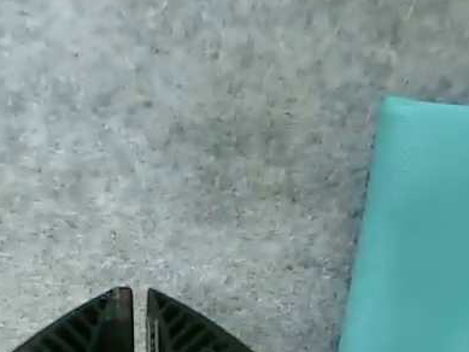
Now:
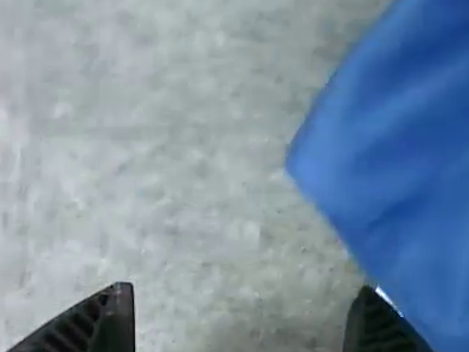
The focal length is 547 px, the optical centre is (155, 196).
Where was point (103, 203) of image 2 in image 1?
out of view
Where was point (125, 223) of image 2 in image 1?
out of view
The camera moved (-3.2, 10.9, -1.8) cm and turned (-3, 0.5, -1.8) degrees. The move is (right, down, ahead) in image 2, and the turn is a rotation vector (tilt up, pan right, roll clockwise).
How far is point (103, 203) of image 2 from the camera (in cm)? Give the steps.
In image 1: out of view, so can't triangulate
Depth by eye ≈ 21.9 cm
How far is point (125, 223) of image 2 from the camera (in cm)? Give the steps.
In image 1: out of view, so can't triangulate
Depth by eye ≈ 22.3 cm
